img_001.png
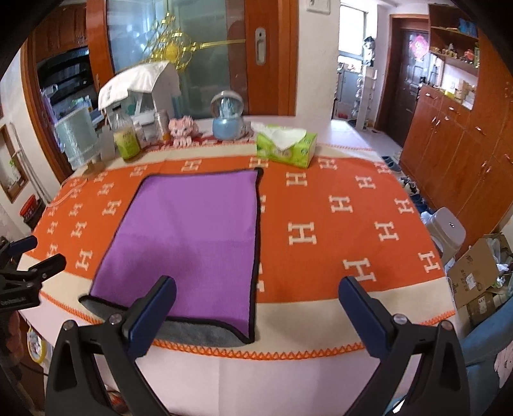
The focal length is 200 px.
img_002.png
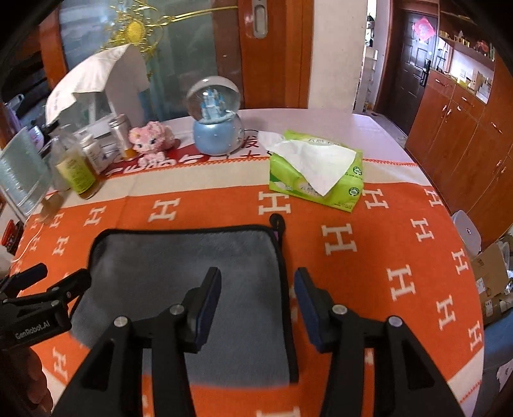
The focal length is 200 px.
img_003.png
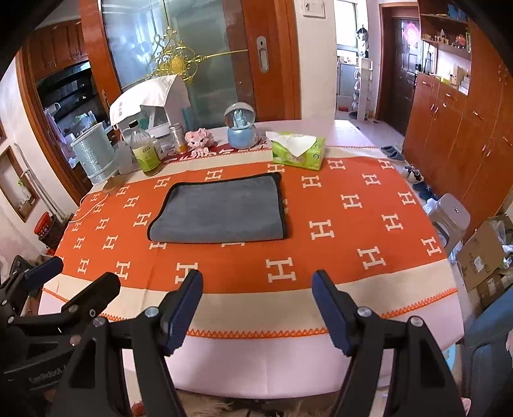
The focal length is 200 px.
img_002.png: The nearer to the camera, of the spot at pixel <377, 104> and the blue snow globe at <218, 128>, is the blue snow globe at <218, 128>.
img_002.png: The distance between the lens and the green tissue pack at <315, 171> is 9.1 inches.
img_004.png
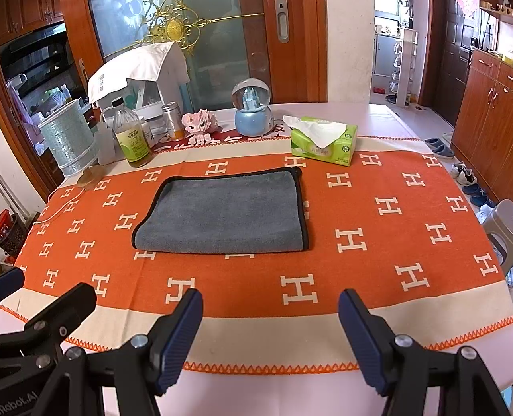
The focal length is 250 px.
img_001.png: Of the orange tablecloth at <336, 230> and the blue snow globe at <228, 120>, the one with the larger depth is the blue snow globe.
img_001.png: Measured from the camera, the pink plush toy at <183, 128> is 21.0 inches away.
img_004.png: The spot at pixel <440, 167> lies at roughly 18.3 inches from the camera.
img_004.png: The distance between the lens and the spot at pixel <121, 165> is 25.4 inches.
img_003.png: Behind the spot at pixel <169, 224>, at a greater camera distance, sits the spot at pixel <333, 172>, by 3.3 inches.
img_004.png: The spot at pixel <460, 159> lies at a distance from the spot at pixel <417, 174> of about 73.9 inches.
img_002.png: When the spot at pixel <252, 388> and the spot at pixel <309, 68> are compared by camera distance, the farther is the spot at pixel <309, 68>.
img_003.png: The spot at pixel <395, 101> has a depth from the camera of 79.6 inches.
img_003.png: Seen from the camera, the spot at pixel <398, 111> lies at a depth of 80.4 inches.
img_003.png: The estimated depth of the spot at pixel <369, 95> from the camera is 87.1 inches.
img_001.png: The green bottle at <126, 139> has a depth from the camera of 17.9 inches.
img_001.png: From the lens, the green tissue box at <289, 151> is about 16.9 inches away.
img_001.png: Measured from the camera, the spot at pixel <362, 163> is 18.6 inches away.
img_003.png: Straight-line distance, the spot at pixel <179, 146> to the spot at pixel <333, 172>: 20.7 inches.
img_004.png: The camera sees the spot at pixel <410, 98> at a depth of 99.7 inches.
